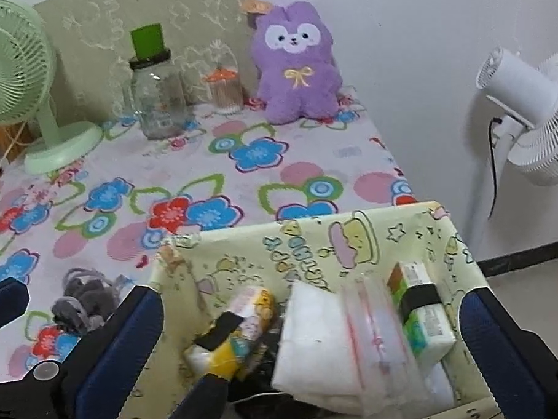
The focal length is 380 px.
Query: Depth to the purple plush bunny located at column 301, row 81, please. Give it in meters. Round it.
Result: 0.58 m.
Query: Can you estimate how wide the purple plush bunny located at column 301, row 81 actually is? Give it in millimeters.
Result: 125 mm.
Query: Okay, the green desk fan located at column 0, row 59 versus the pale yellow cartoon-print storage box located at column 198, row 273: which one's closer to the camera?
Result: The pale yellow cartoon-print storage box.
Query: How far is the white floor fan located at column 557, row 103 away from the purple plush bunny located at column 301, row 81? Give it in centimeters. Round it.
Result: 47 cm.
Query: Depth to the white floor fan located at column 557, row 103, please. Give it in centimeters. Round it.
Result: 58 cm.
